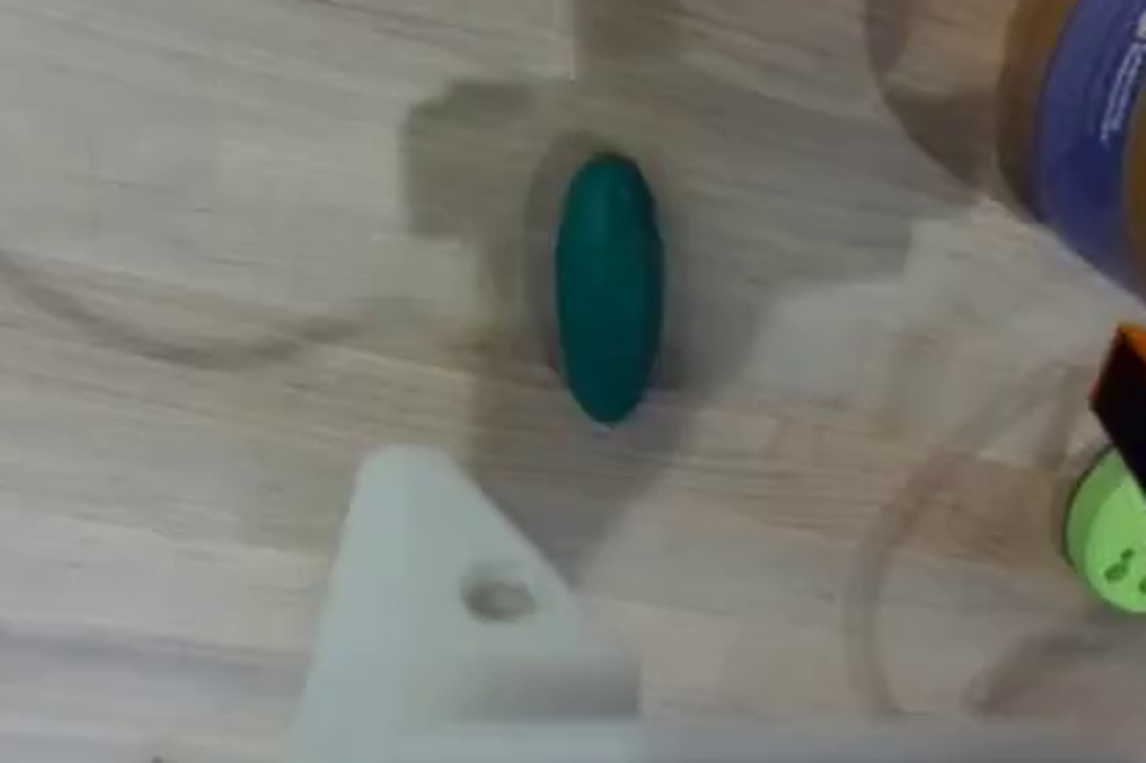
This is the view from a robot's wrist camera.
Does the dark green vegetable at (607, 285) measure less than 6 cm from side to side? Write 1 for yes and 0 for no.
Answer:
1
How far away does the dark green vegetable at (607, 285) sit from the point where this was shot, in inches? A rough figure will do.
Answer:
12 in
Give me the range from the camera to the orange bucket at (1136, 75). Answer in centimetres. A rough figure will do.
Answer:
26 cm
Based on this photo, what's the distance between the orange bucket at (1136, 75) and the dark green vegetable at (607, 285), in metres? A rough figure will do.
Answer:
0.15 m
